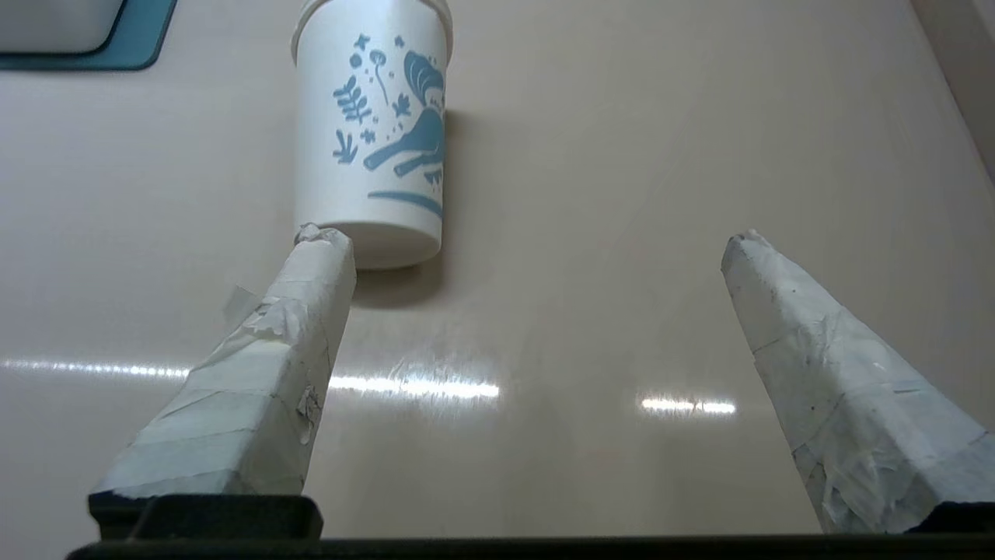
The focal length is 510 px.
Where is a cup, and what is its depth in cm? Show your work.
Pixel: (371, 45)
Opposite edges: (298, 134), (444, 134)
Size in pixels = 444 − 298 = 146 px
Physical size ≈ 5.4 cm
Distance from the camera = focal length × physical size ÷ size in pixels = 510 × 5.4 ÷ 146 = 18.9 cm
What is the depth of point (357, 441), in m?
0.179
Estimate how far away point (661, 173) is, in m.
0.237
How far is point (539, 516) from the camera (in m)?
0.170
